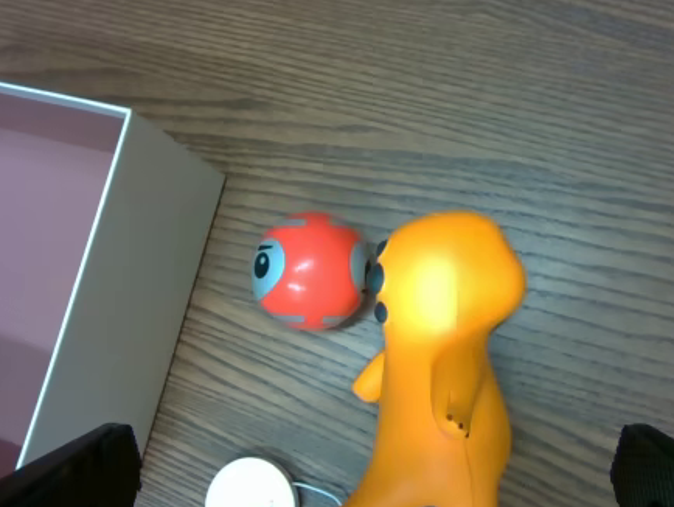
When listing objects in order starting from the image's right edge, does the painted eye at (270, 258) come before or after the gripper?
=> After
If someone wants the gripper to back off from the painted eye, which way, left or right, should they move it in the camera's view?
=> Right
